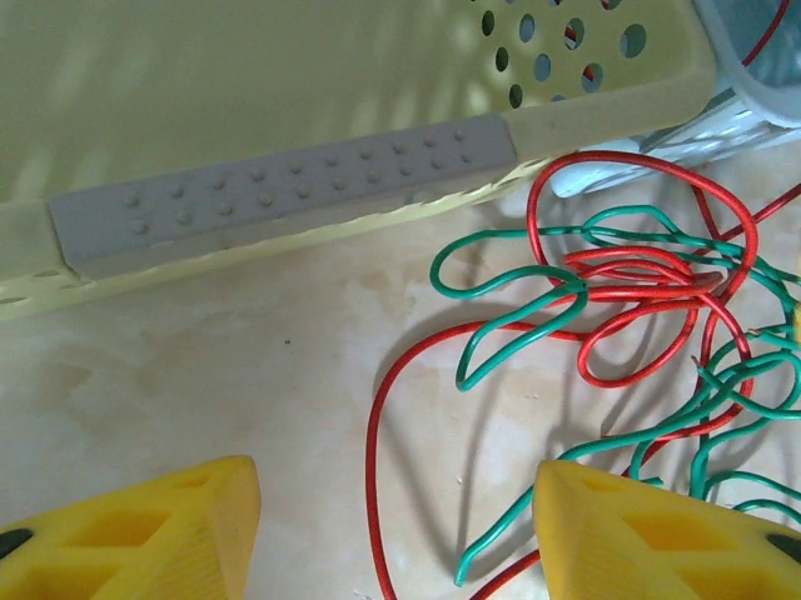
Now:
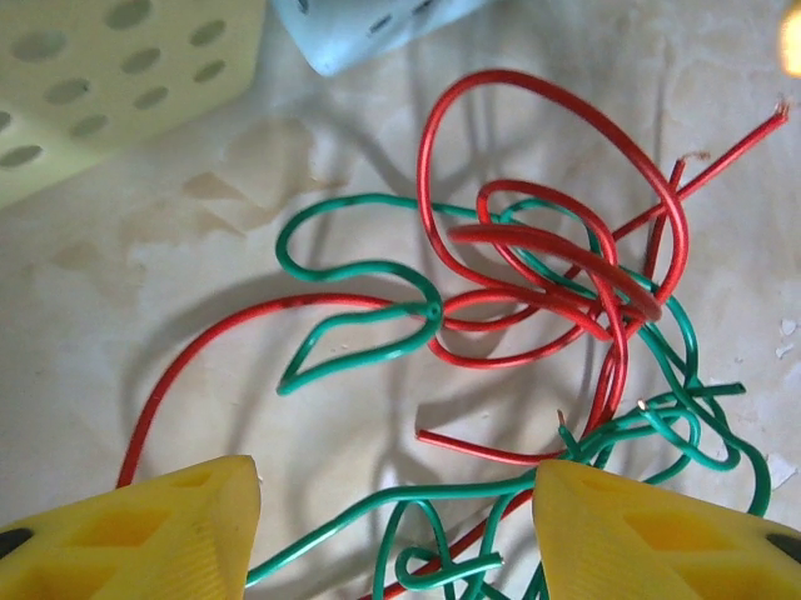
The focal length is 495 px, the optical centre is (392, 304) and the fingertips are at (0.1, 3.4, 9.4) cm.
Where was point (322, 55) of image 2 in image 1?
[560, 186]
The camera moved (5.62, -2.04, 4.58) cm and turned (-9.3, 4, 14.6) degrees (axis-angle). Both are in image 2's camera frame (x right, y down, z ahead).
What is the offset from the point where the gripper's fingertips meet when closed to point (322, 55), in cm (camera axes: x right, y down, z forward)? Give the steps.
Match in image 1: (560, 186)
Lens distortion: small
With the camera's turn undone = (560, 186) rotated by (9.3, -4, -14.6) degrees = (485, 64)
Disparity in x = 485 − 322 = 163 px
Pixels from centre = 485 − 392 = 93 px
Depth = (focal length × move right − pixels from centre × move ahead) ÷ disparity = (495 × 5.62 − 93 × 4.58) ÷ 163 = (2781.9 − 425.94) ÷ 163 = 2355.96 ÷ 163 = 14.5 cm
Right of the camera = (x − centre x) × depth ÷ focal length = (322 − 392) × 14.5 ÷ 495 = -2.1 cm
Down from the camera = (y − centre y) × depth ÷ focal length = (55 − 304) × 14.5 ÷ 495 = -7.3 cm
From the fingertips = (right, down, depth) − fingertips = (-2.1, -7.3, 14.5) − (0.1, 3.4, 9.4) = (-2.2, -10.7, 5.1) cm
If I closed now, would that point be between the fingertips? no
